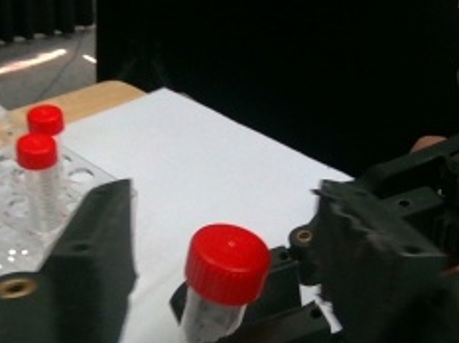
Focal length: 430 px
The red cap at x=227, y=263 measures 0.019 m across.
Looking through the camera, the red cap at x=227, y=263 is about 0.103 m away.
